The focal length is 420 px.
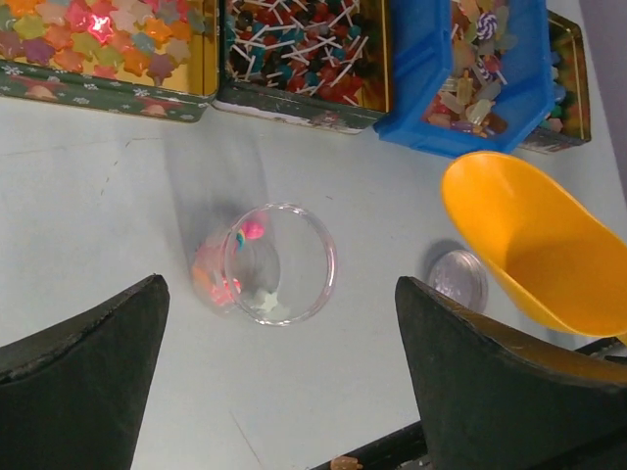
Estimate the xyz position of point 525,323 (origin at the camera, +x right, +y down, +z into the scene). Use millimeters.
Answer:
(265, 112, 546)

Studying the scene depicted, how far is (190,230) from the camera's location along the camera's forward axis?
1.151 feet

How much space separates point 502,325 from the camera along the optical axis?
100 mm

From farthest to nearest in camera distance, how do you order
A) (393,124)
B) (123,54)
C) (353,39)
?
(353,39) → (393,124) → (123,54)

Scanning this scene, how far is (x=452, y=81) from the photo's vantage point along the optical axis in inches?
18.25

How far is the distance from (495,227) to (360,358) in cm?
23.4

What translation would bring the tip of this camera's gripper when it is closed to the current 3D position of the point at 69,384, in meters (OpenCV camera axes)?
(-0.035, 0.011, -0.070)

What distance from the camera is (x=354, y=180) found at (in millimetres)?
444

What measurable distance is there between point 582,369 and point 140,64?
1.204 ft

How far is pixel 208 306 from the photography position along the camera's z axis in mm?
349

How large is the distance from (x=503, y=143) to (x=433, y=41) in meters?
0.16

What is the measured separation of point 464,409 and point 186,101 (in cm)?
29.9

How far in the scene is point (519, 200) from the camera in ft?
0.73

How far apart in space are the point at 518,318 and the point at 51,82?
1.811 feet

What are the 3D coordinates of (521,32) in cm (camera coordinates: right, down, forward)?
(22.3, -21.8, 46.7)

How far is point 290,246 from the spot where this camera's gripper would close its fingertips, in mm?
246

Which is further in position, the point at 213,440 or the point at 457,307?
the point at 213,440

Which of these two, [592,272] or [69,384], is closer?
[69,384]

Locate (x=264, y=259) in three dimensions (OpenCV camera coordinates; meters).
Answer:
(-0.045, 0.022, 0.377)

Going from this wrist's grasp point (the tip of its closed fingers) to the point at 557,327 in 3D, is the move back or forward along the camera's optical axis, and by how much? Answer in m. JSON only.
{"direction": "forward", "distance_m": 0.064}

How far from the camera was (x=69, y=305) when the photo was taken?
29.8cm

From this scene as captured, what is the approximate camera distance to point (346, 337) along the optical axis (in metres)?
0.41

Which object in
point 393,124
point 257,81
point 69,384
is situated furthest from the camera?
point 393,124

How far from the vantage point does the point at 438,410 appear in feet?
0.36

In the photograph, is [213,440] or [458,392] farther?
[213,440]

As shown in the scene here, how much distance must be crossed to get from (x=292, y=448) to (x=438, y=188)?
322 mm

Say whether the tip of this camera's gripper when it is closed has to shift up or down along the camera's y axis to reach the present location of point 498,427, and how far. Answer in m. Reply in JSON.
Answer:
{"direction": "down", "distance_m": 0.018}
